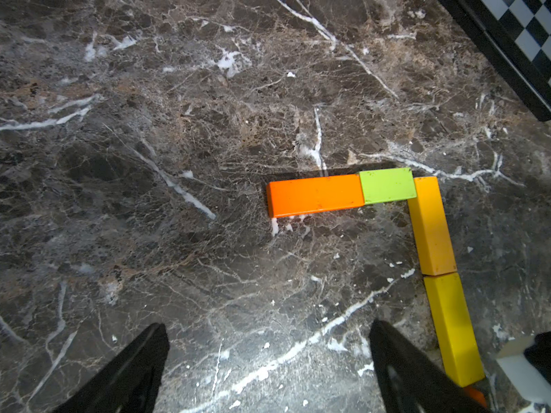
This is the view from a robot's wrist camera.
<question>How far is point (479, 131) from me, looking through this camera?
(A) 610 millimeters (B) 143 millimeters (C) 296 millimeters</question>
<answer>C</answer>
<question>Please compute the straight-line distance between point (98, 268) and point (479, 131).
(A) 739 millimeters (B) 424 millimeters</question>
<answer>B</answer>
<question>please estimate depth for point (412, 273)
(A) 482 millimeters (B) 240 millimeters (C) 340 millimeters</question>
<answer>B</answer>
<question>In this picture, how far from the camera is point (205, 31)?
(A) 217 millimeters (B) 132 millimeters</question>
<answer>A</answer>
